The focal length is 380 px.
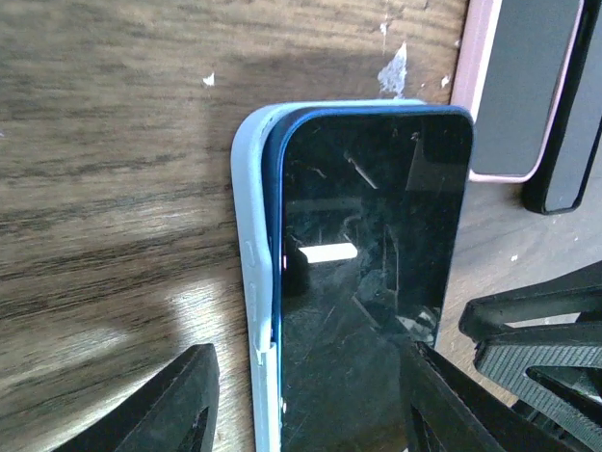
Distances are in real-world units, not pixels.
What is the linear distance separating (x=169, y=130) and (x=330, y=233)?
4.7cm

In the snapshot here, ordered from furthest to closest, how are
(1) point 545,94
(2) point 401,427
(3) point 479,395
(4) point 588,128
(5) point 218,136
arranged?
(4) point 588,128 > (1) point 545,94 > (2) point 401,427 > (5) point 218,136 > (3) point 479,395

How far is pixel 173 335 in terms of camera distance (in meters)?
0.099

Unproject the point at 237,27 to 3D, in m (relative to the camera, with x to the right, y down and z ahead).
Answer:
(-0.015, -0.047, 0.089)

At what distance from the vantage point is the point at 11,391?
7.8cm

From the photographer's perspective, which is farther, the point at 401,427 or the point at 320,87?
the point at 401,427

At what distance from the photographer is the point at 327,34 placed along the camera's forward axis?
0.105 metres

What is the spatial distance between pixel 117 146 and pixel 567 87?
21.8 centimetres

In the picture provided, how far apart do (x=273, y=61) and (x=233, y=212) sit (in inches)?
1.58

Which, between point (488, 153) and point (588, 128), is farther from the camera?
point (588, 128)

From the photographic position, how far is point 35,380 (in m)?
0.081

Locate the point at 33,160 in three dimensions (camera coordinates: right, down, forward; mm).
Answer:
(-50, -12, 71)

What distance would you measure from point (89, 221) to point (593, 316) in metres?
0.165

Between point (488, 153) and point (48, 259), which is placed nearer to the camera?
point (48, 259)

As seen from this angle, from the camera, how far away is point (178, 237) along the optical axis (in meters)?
0.093

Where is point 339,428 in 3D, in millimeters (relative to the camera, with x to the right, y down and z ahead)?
(14, 71, 132)

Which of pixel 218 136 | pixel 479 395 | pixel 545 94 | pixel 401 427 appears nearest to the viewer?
pixel 479 395

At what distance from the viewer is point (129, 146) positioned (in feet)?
0.265

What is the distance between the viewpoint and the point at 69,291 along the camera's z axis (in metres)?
0.080

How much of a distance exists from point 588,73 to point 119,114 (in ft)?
0.775

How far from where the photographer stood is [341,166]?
9.6cm

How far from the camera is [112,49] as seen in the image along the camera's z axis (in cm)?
7.4

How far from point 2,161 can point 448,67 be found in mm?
142
